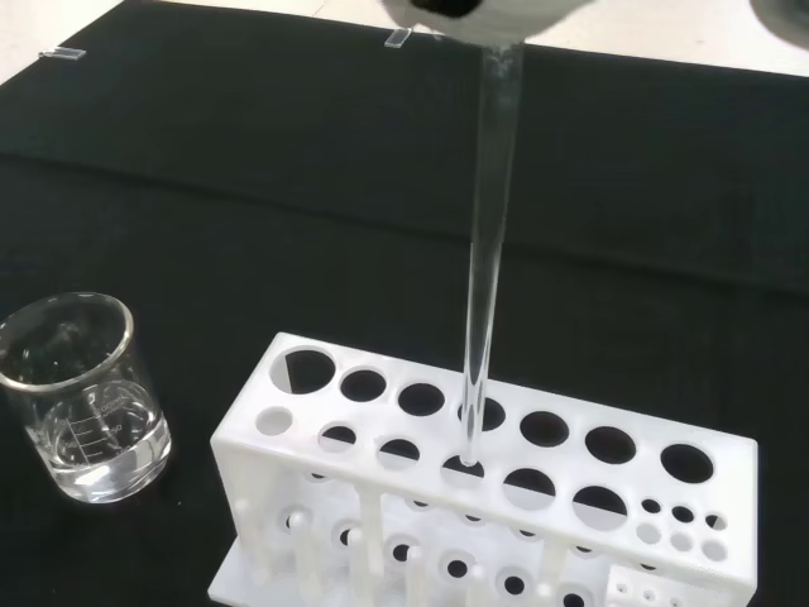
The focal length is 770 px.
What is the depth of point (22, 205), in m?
0.628
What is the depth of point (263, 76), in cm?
78.6
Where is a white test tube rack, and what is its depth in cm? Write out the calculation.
Pixel: (506, 507)
Edges: (219, 469), (757, 469)
Size in the image = 757 - 219 = 538 px
True size ≈ 23.5 cm
Depth = focal length × true size / size in the image = 770 × 23.5 / 538 = 33.6 cm
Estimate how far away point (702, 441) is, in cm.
33.6
